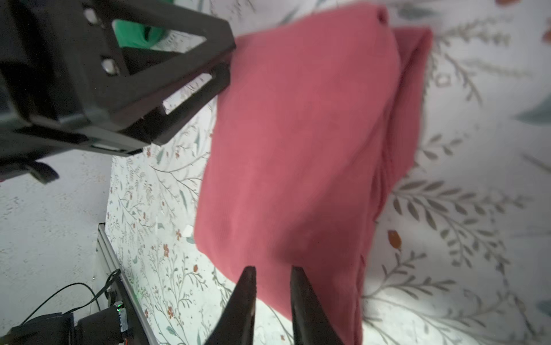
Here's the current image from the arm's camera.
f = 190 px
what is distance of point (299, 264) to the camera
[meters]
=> Somewhere near 0.105 meters.
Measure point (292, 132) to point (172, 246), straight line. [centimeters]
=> approx 25.4 centimeters
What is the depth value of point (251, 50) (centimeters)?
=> Its depth is about 13.4 centimeters.
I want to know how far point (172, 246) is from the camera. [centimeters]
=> Looks like 27.2 centimeters.
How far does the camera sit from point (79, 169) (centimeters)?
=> 50.5 centimeters, roughly.
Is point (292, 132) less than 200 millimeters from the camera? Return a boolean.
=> True
